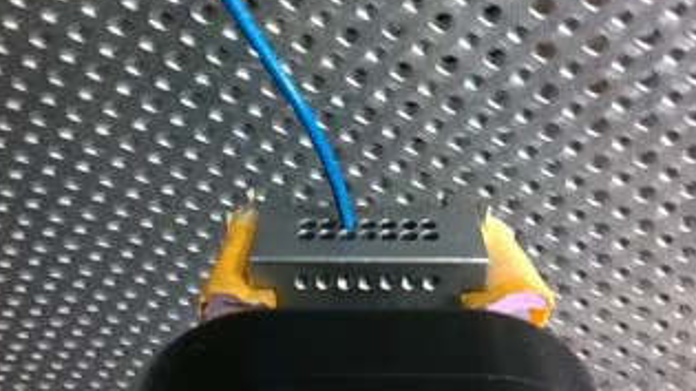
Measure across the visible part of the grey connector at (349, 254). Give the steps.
True span ≈ 4.2 cm
Opposite edges: (251, 247), (487, 265)
Apparent span = sqrt((487 - 251)^2 + (265 - 247)^2) = 237 px
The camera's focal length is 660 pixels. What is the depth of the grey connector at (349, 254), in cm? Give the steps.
Depth = focal length * true span / apparent span = 660 * 4.2 / 237 = 11.7 cm
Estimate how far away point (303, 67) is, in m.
0.295
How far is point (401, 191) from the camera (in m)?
0.326
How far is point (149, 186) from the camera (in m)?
0.344
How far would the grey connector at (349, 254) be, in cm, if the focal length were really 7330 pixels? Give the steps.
Depth = focal length * true span / apparent span = 7330 * 4.2 / 237 = 129.9 cm
